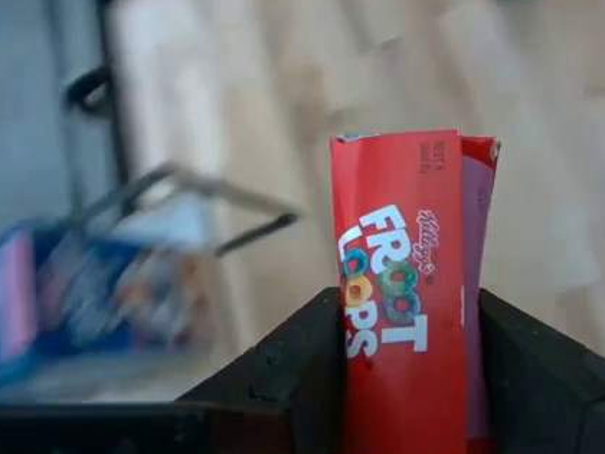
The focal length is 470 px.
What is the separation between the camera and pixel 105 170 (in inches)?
24.66

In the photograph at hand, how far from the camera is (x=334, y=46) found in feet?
1.62

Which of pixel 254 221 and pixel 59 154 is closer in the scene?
pixel 254 221

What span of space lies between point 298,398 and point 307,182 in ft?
1.39

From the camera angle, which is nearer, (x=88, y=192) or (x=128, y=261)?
(x=128, y=261)

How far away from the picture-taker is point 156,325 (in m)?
0.29

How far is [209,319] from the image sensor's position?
1.076 feet

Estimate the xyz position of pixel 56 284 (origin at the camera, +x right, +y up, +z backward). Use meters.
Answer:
(-0.120, -0.029, -0.247)

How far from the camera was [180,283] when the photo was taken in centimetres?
31.9

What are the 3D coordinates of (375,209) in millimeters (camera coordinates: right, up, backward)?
(14, 3, -88)

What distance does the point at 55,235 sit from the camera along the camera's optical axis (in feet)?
0.85

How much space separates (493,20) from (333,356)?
42.6 cm

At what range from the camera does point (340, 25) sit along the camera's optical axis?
1.622 ft

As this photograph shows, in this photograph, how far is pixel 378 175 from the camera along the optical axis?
0.09m

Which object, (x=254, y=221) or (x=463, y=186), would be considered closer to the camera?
(x=463, y=186)

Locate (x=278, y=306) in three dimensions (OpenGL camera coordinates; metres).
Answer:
(-0.022, -0.079, -0.474)

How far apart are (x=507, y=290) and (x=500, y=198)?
0.08 meters

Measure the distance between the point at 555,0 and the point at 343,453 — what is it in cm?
44.3

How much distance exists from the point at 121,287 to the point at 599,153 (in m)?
0.36

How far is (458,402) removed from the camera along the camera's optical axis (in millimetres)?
76

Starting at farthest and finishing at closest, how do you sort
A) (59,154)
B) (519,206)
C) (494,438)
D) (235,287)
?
(59,154) → (235,287) → (519,206) → (494,438)

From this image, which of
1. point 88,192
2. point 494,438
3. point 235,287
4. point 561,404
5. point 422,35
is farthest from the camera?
point 88,192

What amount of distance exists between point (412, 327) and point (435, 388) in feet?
0.04
